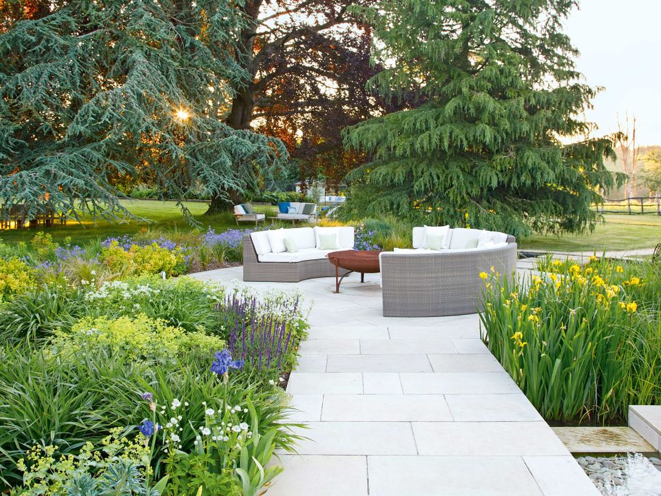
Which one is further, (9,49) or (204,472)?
(9,49)

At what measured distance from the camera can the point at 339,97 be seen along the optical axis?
18412 mm

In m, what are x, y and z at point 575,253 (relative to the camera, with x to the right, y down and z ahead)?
(5.26, 0.13, 12.91)

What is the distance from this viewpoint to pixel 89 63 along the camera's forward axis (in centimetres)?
1374

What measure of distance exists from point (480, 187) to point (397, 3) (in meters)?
5.05

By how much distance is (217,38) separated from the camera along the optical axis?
15035mm

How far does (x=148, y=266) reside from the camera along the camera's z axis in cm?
825

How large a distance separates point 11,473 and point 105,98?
1169 centimetres

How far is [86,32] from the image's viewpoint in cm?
1511

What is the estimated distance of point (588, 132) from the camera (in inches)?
605

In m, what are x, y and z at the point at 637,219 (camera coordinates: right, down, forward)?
(13.02, -1.21, 25.70)

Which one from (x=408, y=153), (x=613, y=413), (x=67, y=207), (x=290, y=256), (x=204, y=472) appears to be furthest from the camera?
(x=408, y=153)

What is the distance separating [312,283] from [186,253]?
8.06ft

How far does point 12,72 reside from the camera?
44.0ft

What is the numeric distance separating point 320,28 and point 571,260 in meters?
15.1

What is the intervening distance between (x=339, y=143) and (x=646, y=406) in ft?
51.4

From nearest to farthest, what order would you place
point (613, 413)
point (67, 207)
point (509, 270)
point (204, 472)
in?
point (204, 472) → point (613, 413) → point (509, 270) → point (67, 207)

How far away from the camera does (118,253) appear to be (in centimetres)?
831

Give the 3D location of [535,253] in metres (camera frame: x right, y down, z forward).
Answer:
(4.25, 0.12, 12.47)

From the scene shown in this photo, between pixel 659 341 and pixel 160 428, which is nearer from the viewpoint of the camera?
pixel 160 428

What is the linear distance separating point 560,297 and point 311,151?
1479 cm

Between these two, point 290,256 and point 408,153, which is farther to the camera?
point 408,153

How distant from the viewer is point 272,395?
11.6 feet
